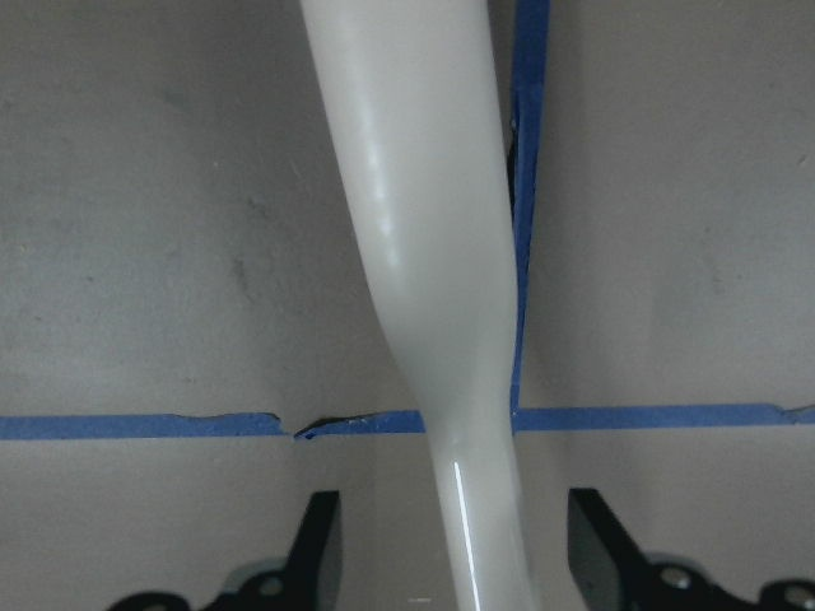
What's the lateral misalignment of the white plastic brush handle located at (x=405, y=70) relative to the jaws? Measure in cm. Just about 1.3cm left.
